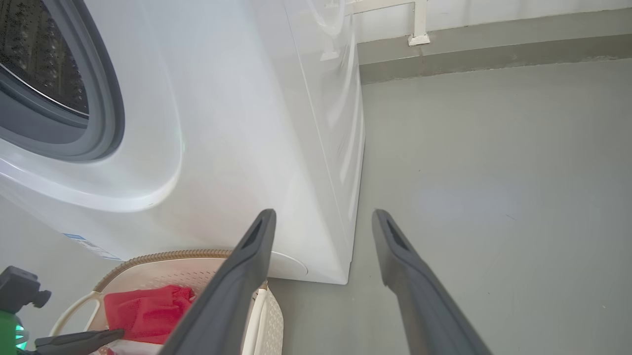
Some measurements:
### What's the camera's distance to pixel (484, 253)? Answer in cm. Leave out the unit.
36.7

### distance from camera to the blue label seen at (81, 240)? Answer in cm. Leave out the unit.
46.7

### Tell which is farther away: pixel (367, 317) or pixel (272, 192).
pixel (367, 317)

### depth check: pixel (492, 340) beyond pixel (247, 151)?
Yep.

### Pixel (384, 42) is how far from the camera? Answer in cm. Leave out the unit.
86.1

